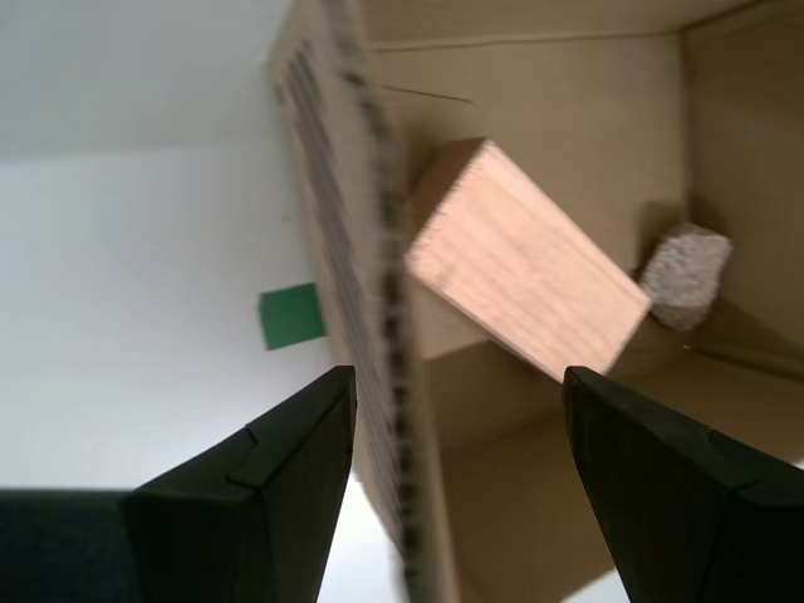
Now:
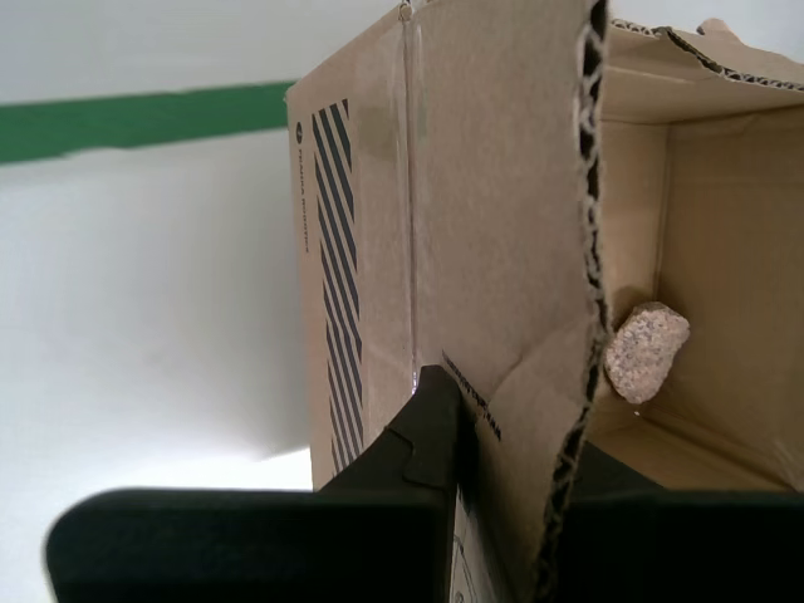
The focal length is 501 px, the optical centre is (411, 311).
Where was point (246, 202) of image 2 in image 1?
[244, 175]
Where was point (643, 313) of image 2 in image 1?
[671, 240]
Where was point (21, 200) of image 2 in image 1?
[37, 200]
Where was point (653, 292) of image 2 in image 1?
[688, 211]
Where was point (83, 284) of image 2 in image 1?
[104, 272]
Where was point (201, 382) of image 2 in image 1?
[228, 354]
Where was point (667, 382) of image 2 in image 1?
[716, 305]
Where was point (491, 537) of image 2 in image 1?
on the gripper
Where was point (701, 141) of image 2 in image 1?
[717, 41]
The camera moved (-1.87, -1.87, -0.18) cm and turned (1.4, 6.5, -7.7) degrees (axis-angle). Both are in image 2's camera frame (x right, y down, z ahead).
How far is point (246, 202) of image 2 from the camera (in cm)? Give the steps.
In image 1: (244, 175)
Lens distortion: small
Without the rotation = (244, 175) rotated by (-1.4, -6.5, 7.7) degrees = (200, 157)
Parallax in x = 200 - 246 = -46 px
Pixels from centre = 200 - 411 = -211 px
Depth = (focal length · move right - pixels from centre · move ahead) / parallax = (501 · (-1.87) - (-211) · (-0.18)) / (-46) = (-936.87 - 37.98) / (-46) = -974.85 / (-46) = 21.2 cm
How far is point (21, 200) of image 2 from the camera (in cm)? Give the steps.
In image 1: (37, 200)
Lens distortion: small
Without the rotation = (37, 200) rotated by (-1.4, -6.5, 7.7) degrees = (-37, 145)
Parallax in x = -37 - 21 = -58 px
Pixels from centre = -37 - 411 = -448 px
Depth = (focal length · move right - pixels from centre · move ahead) / parallax = (501 · (-1.87) - (-448) · (-0.18)) / (-58) = (-936.87 - 80.64) / (-58) = -1017.51 / (-58) = 17.5 cm
